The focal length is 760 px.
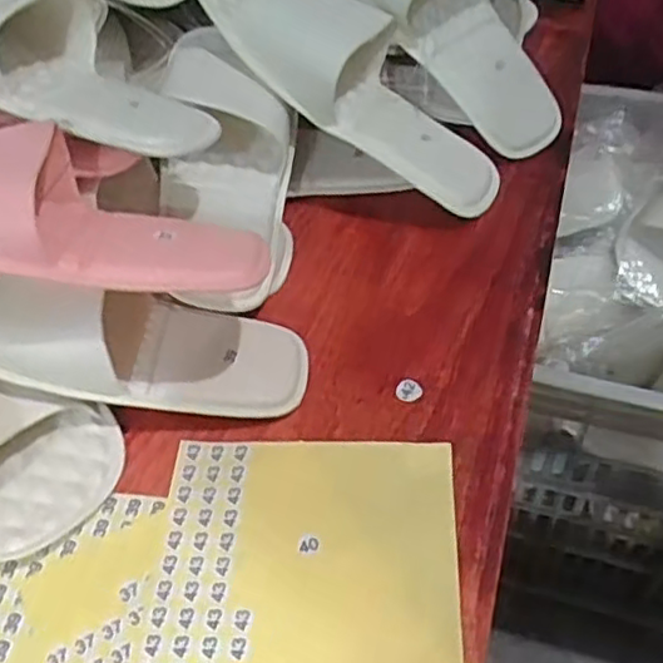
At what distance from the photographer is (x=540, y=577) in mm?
901

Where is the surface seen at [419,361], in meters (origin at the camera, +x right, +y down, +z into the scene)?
(0.055, 0.019, 0.480)

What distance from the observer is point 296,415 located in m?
0.456

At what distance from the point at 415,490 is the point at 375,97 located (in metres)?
0.322

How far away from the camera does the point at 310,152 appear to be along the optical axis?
58.6 cm

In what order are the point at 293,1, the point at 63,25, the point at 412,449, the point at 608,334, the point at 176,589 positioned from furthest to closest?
the point at 608,334, the point at 293,1, the point at 63,25, the point at 412,449, the point at 176,589

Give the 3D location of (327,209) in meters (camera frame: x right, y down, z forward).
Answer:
(-0.003, -0.095, 0.596)

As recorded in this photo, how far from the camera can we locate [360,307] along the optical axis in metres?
0.518

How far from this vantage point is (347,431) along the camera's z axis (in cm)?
44.8

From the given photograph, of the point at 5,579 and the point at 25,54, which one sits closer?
the point at 5,579

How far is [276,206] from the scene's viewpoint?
0.556 metres

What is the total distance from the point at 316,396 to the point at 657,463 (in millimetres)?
357

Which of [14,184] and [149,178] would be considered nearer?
[14,184]

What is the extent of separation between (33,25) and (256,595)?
0.416 metres

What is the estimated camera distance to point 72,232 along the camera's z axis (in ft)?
1.391

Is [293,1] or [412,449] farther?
[293,1]

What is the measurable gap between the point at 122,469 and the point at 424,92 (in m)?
0.390

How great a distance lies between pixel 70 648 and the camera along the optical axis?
370 millimetres

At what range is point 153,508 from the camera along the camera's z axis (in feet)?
1.384

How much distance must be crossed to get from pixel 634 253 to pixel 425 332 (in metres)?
0.279

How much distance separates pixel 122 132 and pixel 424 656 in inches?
12.91

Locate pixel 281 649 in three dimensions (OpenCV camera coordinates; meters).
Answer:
(-0.024, 0.153, 0.365)

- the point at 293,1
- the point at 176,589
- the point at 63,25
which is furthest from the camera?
the point at 293,1
